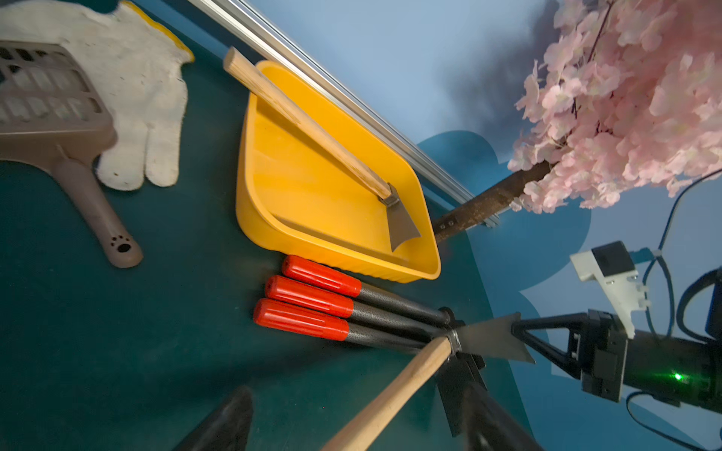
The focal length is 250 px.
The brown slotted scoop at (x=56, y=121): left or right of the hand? Left
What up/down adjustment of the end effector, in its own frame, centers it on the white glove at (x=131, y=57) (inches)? Up 5.2 inches
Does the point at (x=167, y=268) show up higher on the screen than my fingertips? Yes
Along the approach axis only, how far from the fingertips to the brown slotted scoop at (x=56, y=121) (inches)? About 5.7 inches
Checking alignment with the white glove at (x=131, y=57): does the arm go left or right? Left
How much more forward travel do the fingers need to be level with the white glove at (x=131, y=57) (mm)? About 251 millimetres
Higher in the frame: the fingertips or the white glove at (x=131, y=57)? The white glove at (x=131, y=57)
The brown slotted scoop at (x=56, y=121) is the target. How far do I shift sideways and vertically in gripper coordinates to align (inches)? Left 8.7 inches, up 3.2 inches
